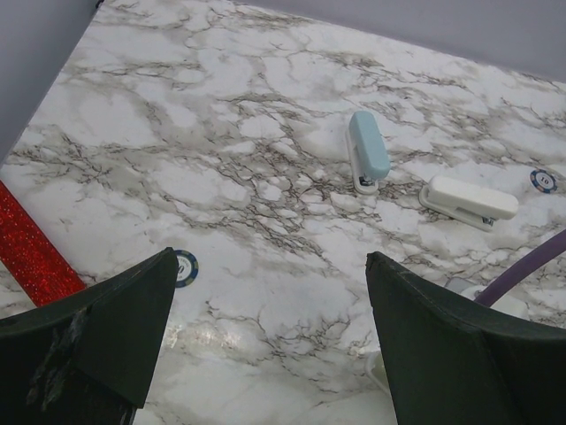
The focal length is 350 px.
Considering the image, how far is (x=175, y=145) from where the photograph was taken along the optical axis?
16.48 inches

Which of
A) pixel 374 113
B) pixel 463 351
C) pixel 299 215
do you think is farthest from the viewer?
pixel 374 113

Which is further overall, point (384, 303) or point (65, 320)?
point (384, 303)

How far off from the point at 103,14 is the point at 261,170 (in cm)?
34.1

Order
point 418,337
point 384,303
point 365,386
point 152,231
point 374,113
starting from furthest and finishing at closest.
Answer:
point 374,113
point 152,231
point 365,386
point 384,303
point 418,337

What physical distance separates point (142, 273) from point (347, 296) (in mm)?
287

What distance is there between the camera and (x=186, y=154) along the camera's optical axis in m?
0.415

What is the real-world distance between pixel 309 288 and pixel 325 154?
7.06 inches

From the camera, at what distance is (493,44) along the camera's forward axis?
1.922 ft

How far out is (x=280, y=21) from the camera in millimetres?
556

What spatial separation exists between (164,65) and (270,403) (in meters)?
0.436

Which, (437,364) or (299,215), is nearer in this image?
(437,364)

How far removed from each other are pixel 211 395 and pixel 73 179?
0.884 ft

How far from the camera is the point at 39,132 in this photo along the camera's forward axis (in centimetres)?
39.5

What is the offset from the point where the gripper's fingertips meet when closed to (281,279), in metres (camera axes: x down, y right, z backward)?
(0.047, 0.002, -0.218)

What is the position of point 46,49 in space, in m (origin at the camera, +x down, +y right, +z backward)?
(-0.218, -0.311, -0.446)

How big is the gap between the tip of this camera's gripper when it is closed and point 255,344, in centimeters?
21.3

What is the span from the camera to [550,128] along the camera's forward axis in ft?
1.812

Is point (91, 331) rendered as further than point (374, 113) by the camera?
No

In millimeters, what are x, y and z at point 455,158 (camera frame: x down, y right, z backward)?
(-83, 242, -488)

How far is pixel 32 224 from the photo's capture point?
322 mm

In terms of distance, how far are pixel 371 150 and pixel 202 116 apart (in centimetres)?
21.8

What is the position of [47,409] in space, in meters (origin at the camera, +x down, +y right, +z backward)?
(0.040, -0.049, -0.070)

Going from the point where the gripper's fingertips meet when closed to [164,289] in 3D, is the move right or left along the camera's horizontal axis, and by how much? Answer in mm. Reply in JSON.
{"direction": "left", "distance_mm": 41}

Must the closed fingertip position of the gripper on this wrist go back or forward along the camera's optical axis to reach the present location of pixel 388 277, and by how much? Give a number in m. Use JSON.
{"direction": "back", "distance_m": 0.030}

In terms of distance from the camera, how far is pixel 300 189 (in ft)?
1.379

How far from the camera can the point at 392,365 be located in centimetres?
11.5
